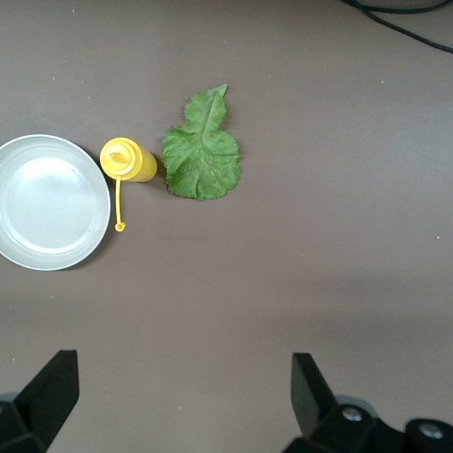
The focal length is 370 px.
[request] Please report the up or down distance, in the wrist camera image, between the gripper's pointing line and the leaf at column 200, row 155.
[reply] Moving 12.2 cm up aligns it.
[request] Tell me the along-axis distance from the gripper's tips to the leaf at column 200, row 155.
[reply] 38.8 cm ahead.
